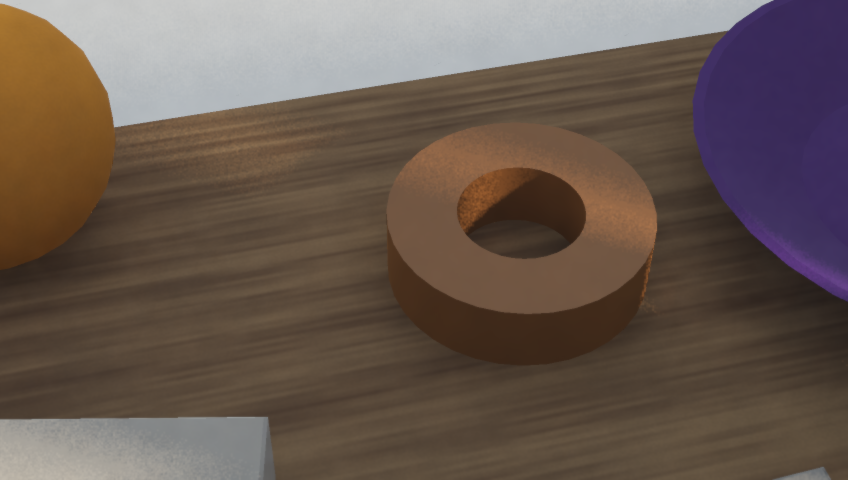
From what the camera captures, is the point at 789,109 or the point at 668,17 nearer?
the point at 789,109

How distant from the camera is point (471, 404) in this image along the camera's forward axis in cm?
32.1

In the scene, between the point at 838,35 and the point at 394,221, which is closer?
the point at 394,221

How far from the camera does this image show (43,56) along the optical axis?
320 mm

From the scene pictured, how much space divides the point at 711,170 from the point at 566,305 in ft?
0.191

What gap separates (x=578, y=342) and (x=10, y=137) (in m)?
0.140

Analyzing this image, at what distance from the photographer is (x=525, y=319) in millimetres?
317

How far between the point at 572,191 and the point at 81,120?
0.399 feet

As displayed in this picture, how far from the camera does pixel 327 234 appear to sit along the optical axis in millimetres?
359

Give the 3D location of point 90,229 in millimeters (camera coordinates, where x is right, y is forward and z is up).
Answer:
(-88, 360, 3)

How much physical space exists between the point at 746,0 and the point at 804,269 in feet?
4.565

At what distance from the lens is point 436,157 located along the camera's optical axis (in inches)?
13.87

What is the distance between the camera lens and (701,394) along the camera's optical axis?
0.324 m

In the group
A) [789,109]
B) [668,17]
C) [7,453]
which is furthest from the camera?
[668,17]

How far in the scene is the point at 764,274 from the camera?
35.0 centimetres

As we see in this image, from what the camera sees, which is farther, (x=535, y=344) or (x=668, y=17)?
(x=668, y=17)

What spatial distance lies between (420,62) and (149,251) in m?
1.227

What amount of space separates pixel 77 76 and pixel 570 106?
0.143m

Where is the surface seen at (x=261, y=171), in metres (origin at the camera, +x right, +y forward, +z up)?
(-0.045, 0.376, 0.019)

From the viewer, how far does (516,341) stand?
32.3 centimetres

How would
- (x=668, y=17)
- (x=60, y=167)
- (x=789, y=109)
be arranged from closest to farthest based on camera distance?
1. (x=60, y=167)
2. (x=789, y=109)
3. (x=668, y=17)

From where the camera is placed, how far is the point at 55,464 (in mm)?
280

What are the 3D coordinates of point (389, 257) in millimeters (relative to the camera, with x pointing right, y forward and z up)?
(-9, 341, -4)
